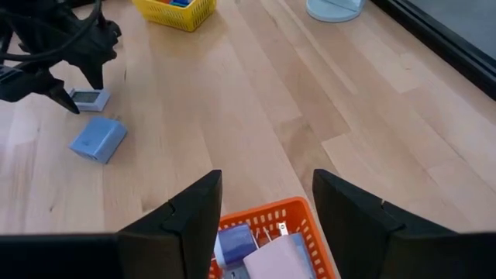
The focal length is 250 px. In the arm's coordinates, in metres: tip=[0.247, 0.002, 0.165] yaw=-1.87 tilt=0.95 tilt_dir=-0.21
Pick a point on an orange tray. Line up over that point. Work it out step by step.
Orange tray: at (288, 210)
Spot straight below the gripper: (276, 236)
Error right in the picture ≈ 0.013 m
Error up in the picture ≈ 0.029 m
Picture right, in the arm's axes = (cos(yaw), sin(yaw)) = (cos(-1.87), sin(-1.87)) = (-0.295, -0.956)
Picture up, in the arm's axes = (-sin(yaw), cos(yaw)) = (0.956, -0.295)
Move = error right × picture right + error up × picture up = 0.013 × (-0.295, -0.956) + 0.029 × (0.956, -0.295) = (0.024, -0.021) m
New position = tip + move = (0.247, 0.002) + (0.024, -0.021) = (0.271, -0.019) m
Length of the move = √(0.024² + (-0.021)²) = 0.032 m
Already lined up (within 0.02 m)? 0.032 ≥ 0.02, so no
